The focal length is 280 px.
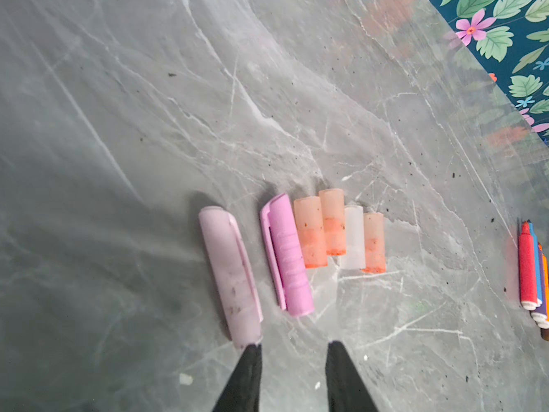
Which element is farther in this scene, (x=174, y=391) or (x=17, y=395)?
(x=174, y=391)

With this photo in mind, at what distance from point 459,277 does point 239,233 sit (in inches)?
9.17

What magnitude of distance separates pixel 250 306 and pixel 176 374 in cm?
3.6

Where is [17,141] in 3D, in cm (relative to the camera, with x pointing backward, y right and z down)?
(-10.1, -8.6, -2.1)

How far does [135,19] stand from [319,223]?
126 mm

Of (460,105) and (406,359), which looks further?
(460,105)

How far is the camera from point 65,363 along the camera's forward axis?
3.80 inches

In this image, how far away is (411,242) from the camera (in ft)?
0.713

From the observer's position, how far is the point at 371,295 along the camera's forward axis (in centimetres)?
18.0

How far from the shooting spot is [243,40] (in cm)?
16.3

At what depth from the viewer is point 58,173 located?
0.105 meters

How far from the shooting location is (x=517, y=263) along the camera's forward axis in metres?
0.346

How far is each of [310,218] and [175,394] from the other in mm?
92

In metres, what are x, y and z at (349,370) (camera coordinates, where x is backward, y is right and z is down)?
(-0.089, 0.025, 0.050)

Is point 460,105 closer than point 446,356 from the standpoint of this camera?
No

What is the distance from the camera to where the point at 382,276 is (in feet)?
0.623

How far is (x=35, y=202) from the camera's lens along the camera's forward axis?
0.100 m
